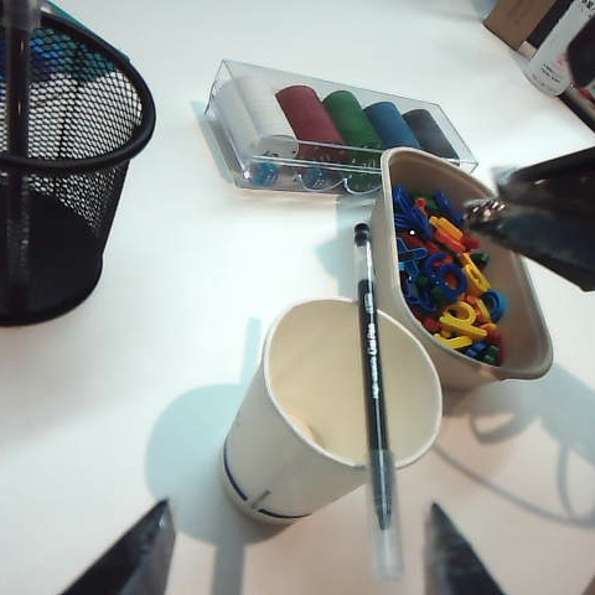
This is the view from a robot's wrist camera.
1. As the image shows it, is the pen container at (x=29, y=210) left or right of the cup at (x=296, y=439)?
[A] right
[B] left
B
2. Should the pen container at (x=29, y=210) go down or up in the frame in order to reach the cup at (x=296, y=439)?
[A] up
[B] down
B
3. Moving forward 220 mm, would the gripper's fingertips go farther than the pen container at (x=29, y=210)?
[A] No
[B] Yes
B
